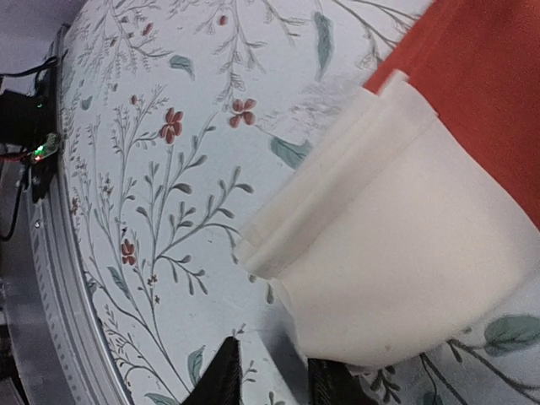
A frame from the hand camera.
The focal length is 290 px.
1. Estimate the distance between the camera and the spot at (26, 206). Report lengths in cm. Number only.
28.2
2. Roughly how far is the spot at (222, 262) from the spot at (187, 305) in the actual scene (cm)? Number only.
3.1
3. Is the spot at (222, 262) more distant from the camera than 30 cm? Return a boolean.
false
